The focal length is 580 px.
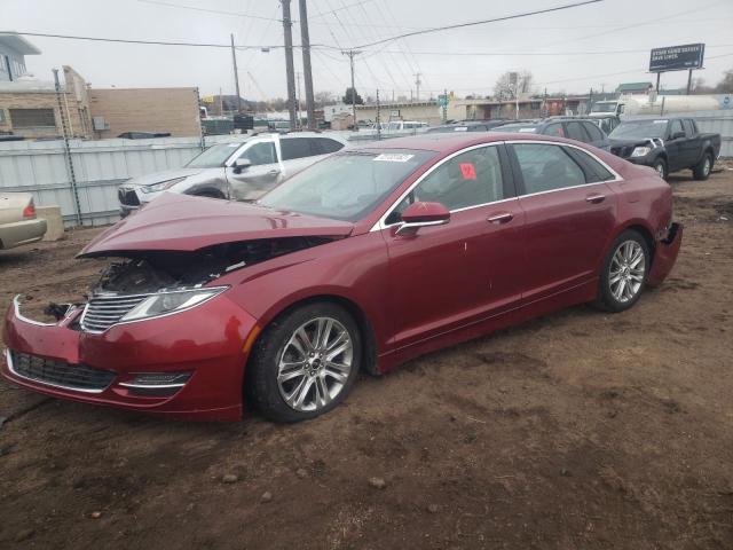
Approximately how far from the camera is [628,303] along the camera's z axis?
5.12 m

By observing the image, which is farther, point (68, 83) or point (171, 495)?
point (68, 83)

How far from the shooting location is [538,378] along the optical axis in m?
3.88

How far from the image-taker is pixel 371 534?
2443mm

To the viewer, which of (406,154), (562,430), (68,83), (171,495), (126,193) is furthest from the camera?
(68,83)

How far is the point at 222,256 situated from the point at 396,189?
1.18 m

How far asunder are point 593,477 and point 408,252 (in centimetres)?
161

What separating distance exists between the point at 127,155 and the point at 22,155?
6.85ft

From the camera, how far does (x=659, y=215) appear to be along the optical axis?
17.1ft

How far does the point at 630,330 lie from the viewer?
15.4 feet

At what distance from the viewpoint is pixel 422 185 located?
151 inches

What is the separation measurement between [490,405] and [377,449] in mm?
841

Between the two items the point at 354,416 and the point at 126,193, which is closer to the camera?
the point at 354,416

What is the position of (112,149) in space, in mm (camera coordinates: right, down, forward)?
(-5514, -2726, 12656)

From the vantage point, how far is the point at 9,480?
2.87m

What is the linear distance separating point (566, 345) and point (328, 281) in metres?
2.15

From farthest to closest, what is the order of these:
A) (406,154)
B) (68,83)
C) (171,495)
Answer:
(68,83)
(406,154)
(171,495)

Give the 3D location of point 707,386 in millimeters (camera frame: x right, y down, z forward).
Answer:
(2168, 711, 3705)

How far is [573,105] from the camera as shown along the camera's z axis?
6456cm

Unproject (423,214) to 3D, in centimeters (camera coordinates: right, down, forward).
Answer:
(34, -36, 348)

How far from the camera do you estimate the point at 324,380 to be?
3.43 m

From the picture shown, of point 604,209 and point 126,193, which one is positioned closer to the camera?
point 604,209

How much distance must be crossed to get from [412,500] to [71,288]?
5306mm
